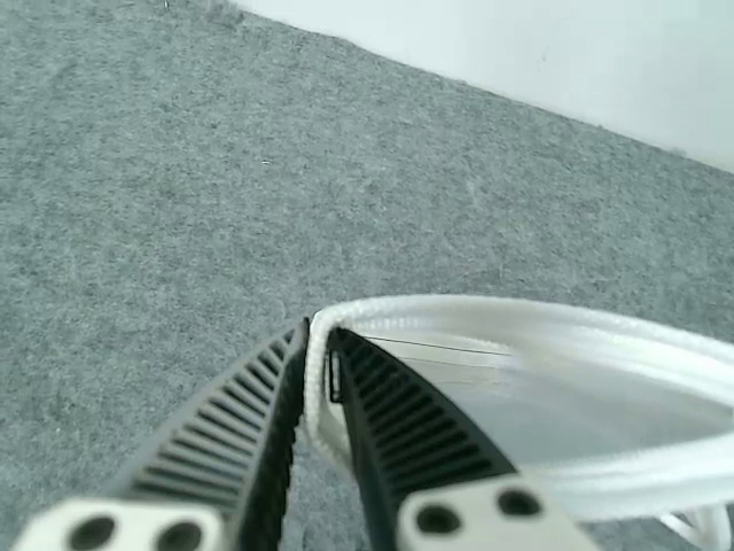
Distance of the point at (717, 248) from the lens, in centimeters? About 38.8 cm.
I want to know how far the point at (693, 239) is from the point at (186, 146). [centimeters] ~37.5 cm
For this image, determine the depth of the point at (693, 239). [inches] About 15.3 in from the camera.
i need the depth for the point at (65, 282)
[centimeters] Looks like 30.0 cm.
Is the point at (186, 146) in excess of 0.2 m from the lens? yes
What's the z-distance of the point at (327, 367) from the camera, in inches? 5.1 in or so.
